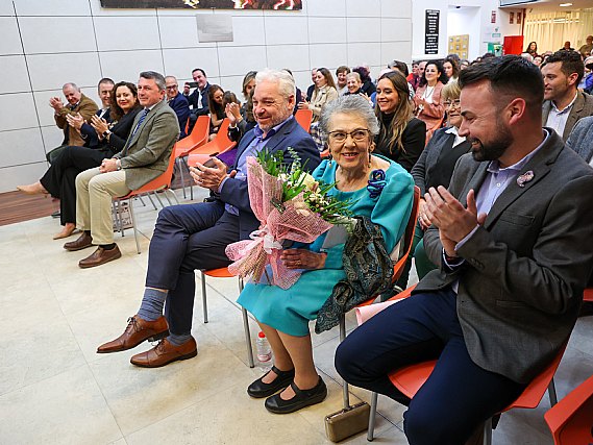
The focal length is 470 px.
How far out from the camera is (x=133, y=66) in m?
7.56

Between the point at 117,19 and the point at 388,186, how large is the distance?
22.7 feet

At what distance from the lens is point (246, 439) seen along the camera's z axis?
1.96m

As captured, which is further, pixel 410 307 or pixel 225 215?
pixel 225 215

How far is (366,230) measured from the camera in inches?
74.5

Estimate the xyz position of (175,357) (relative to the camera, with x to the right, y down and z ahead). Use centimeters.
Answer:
(-66, 74, 253)

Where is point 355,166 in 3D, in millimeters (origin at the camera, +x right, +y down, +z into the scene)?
(249, -236, 1975)

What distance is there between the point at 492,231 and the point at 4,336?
116 inches

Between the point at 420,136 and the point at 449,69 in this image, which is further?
the point at 449,69

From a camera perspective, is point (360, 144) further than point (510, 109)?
Yes

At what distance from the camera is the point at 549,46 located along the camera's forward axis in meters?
19.0

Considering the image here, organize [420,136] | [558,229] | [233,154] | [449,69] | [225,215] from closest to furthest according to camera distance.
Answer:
[558,229]
[225,215]
[420,136]
[233,154]
[449,69]

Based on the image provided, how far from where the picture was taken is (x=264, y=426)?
2020 mm

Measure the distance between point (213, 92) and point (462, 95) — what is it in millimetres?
5112

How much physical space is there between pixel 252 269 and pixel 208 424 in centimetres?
73

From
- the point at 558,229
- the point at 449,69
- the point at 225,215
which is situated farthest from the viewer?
the point at 449,69

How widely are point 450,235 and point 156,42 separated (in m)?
7.56

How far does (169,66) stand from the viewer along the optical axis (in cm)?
790

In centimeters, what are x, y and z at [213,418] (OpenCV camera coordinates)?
(-38, 88, 210)

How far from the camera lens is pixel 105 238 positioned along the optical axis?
13.0ft

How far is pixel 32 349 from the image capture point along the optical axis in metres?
2.76

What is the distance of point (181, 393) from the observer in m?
2.29

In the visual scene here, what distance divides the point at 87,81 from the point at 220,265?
5939 mm
